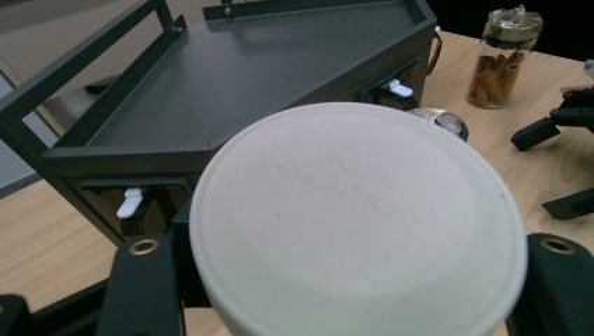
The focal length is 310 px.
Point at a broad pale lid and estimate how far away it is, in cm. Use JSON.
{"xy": [357, 224], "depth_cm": 6.9}
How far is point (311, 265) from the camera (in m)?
0.063
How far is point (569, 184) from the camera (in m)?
0.336
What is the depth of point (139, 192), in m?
0.219
